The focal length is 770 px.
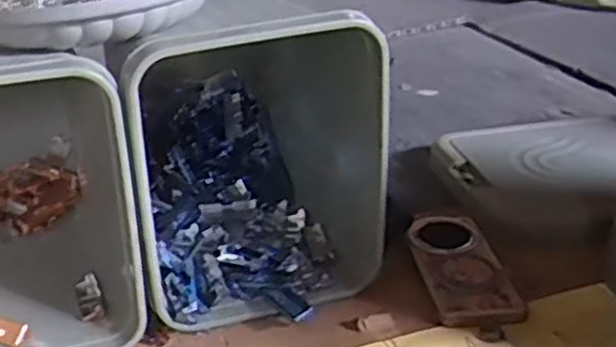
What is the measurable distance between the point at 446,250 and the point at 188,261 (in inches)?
9.83

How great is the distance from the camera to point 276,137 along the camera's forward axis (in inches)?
35.29

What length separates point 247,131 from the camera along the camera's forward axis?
921mm

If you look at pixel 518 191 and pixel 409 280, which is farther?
pixel 518 191

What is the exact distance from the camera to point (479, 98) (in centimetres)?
117.8

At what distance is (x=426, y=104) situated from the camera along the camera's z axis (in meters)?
1.133

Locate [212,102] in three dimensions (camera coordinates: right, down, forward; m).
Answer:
(-0.114, -0.084, 0.921)

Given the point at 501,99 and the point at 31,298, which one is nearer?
the point at 31,298

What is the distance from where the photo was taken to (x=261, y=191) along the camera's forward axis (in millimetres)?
855

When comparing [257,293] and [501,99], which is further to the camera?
[501,99]

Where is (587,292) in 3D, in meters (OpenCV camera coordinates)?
(0.245, 0.107, 0.725)

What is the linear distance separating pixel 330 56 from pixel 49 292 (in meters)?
0.341

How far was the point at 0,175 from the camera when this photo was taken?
0.861 metres

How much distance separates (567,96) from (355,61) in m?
0.592

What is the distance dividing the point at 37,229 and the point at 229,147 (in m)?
0.236

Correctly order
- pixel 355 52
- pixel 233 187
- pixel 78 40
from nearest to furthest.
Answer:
pixel 78 40 → pixel 355 52 → pixel 233 187

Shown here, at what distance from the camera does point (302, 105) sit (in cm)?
80.5

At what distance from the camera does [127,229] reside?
60.6 cm

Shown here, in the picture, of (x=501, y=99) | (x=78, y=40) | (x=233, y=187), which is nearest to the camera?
(x=78, y=40)

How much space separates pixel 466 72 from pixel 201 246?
620 millimetres

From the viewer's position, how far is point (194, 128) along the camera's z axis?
873mm

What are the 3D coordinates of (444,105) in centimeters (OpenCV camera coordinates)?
(19.2, -9.6, 115.2)

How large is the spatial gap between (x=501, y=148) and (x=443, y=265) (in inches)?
8.65
